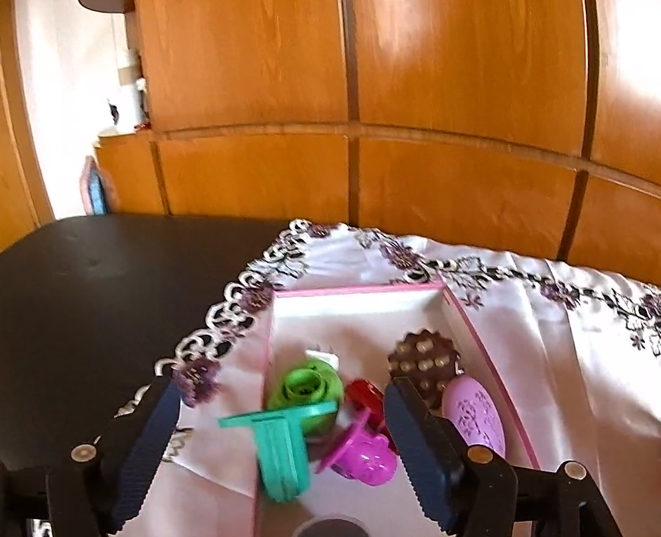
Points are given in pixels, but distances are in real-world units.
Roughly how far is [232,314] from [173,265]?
0.17 m

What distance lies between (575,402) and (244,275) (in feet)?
1.33

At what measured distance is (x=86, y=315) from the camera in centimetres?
37.7

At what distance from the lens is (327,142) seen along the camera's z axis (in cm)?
53.7

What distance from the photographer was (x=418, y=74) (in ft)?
1.48

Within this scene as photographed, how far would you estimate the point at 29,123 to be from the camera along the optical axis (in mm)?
1192

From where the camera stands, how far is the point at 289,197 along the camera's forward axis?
60.1cm

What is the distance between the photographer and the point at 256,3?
16.99 inches

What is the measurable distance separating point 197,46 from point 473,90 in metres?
0.44

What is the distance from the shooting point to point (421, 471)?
0.261 feet

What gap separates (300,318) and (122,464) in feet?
1.00

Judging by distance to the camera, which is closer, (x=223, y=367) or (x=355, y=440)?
(x=355, y=440)

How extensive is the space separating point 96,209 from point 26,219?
1.09 m

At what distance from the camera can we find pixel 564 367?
0.997ft

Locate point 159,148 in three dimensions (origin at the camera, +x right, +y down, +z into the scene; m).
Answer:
(-0.322, -0.238, 0.603)

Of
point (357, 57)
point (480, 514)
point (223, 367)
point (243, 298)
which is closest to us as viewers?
point (480, 514)

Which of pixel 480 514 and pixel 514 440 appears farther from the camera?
pixel 514 440

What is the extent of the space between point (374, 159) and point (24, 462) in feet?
1.93

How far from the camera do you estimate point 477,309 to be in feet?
1.24

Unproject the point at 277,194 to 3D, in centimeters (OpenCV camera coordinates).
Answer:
(-9.0, -12.9, 60.3)

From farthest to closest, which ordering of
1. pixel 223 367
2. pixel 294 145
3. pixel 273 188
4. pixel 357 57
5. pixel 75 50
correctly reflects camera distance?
1. pixel 75 50
2. pixel 273 188
3. pixel 294 145
4. pixel 357 57
5. pixel 223 367

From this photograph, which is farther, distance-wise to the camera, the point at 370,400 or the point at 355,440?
the point at 370,400

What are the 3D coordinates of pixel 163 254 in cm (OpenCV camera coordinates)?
(-25.5, -2.3, 50.4)
